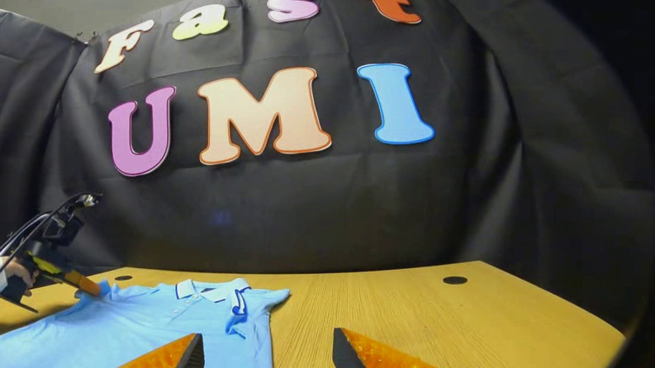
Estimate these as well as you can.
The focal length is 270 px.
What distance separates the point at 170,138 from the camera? 67.6 centimetres
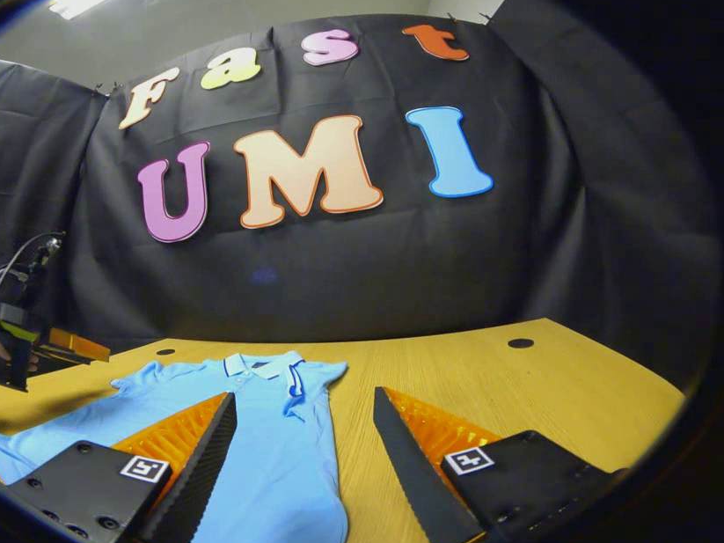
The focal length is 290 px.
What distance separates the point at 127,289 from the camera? 67.7 centimetres
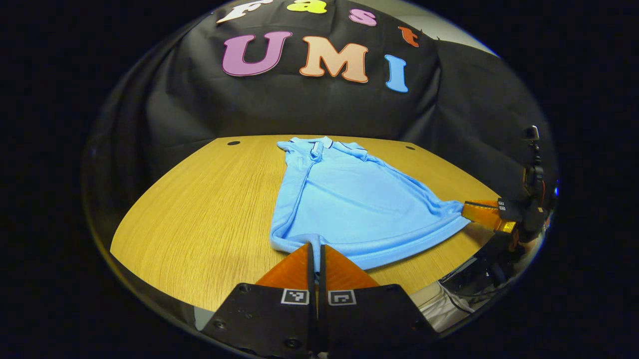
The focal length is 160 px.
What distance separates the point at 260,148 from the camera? 51.9 centimetres
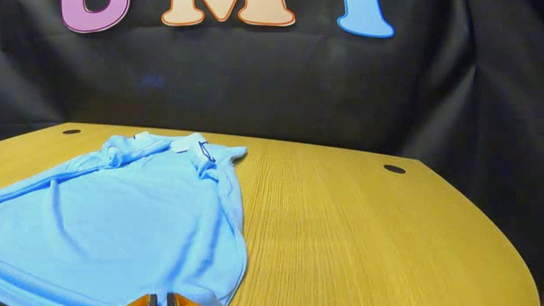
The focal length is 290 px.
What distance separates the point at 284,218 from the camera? 35.2 centimetres
